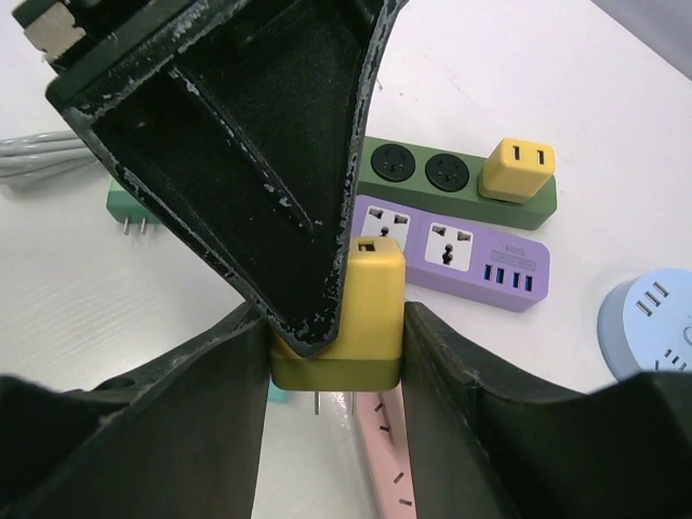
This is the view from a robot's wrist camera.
width (the yellow plug @ 520,167): 4.8 centimetres
the yellow plug @ 520,167 z-depth: 29.6 centimetres
the pink power strip @ 378,410 depth from viewpoint: 26.7 centimetres
